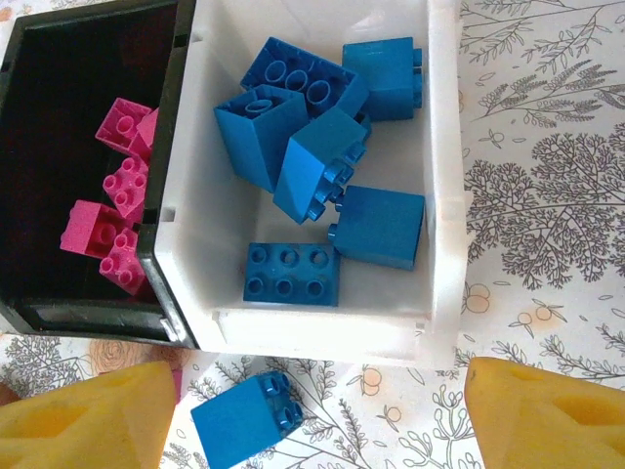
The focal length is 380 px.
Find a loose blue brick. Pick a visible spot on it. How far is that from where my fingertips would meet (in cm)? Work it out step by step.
Where the fingertips would meet: pixel (320, 379), depth ≈ 9.3 cm
Loose blue brick: pixel (243, 414), depth ≈ 17.8 cm
Forward = object depth − fingertip depth = 17.8 − 9.3 = 8.5 cm
Right of the fingertips ≈ -3.5 cm
Down from the fingertips ≈ 4.9 cm
Distance = √(forward² + right² + down²) = √(8.5² + (-3.5)² + 4.9²) = 10.4 cm
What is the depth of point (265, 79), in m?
0.207
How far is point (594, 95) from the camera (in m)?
0.205
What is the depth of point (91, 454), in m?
0.061
